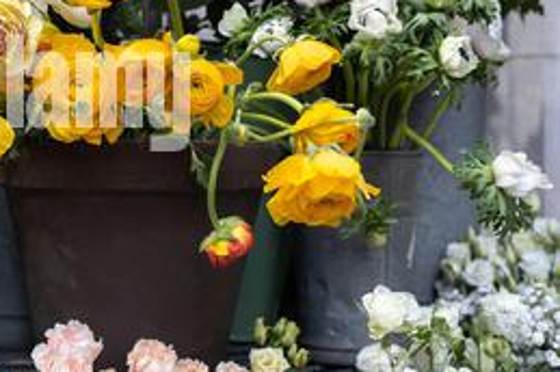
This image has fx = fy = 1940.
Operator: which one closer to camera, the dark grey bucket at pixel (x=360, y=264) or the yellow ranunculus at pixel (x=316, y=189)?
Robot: yellow ranunculus
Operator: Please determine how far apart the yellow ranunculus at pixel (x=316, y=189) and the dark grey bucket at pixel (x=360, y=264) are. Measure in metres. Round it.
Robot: 0.3
